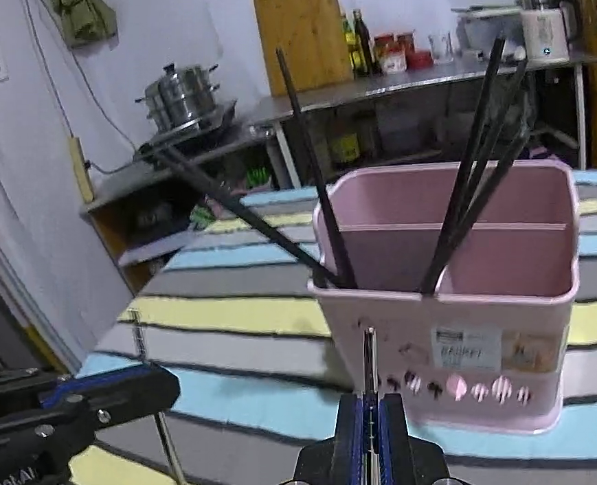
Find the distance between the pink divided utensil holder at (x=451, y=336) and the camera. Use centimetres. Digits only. 20
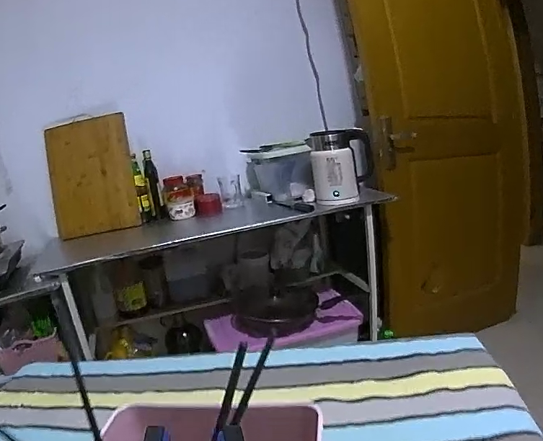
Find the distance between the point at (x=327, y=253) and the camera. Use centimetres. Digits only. 184
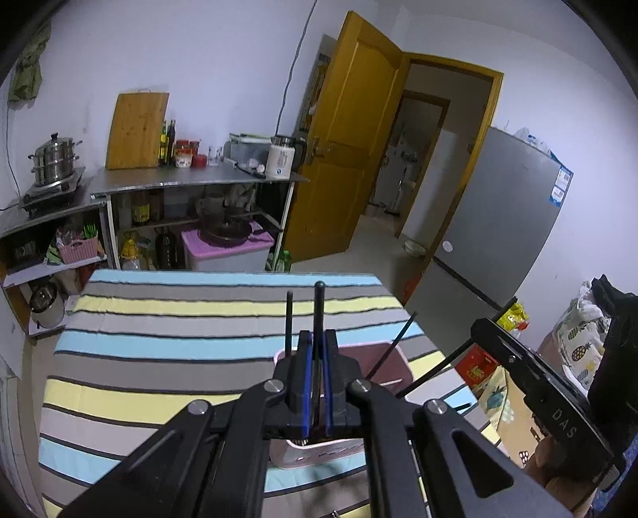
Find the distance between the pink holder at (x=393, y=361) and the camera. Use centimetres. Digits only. 27
